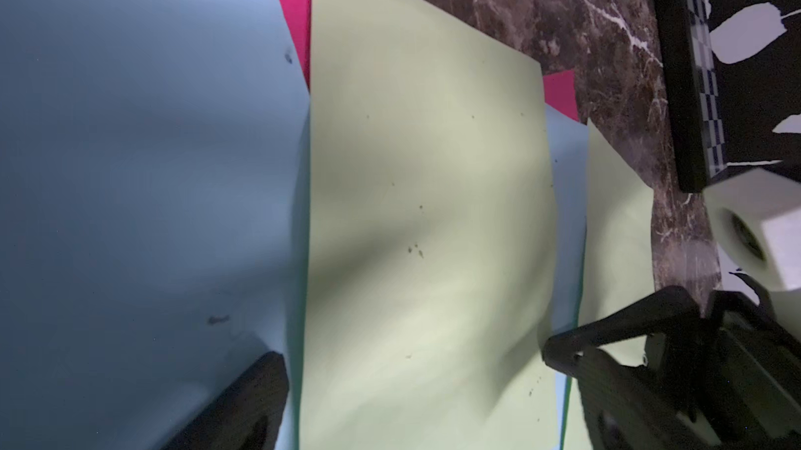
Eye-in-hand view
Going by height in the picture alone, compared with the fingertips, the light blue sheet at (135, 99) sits higher.
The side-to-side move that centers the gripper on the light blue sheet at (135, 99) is 7.3 centimetres left.
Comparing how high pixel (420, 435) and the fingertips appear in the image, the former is lower.
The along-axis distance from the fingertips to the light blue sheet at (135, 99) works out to 1.9 centimetres.
